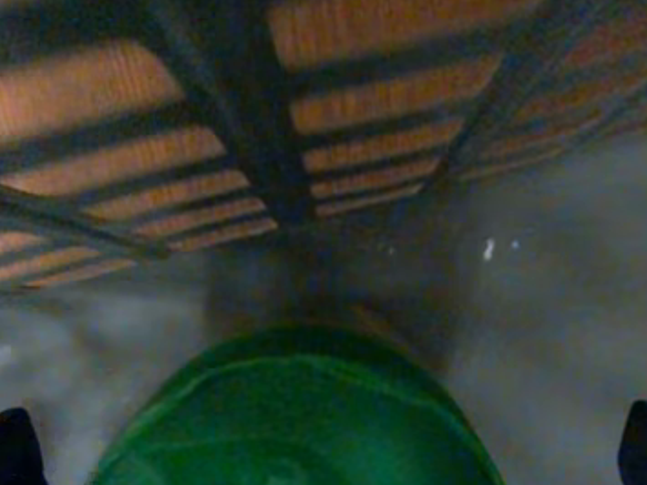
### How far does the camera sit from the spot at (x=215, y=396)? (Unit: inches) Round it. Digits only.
3

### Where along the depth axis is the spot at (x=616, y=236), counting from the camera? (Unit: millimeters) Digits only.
163

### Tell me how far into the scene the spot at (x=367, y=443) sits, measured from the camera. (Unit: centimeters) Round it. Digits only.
9

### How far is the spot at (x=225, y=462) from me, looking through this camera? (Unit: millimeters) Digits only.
86

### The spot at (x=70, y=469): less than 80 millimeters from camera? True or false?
False

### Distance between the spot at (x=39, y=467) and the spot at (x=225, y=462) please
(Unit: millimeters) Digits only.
37

